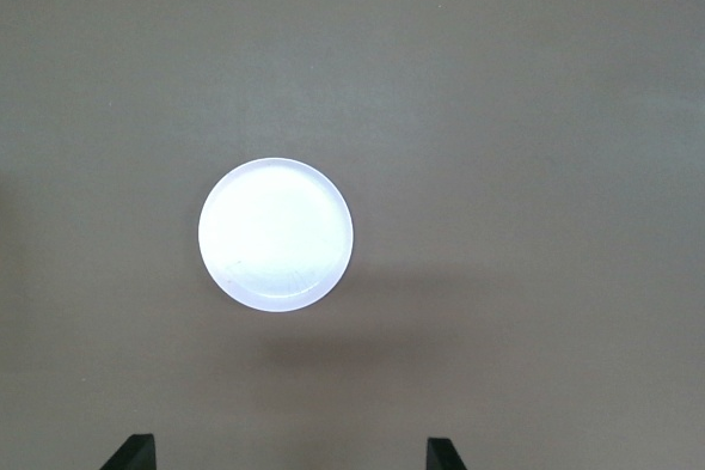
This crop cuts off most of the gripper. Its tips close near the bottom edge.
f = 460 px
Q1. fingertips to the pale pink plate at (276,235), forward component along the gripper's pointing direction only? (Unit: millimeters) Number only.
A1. 417

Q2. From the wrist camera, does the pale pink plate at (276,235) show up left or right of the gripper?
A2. left

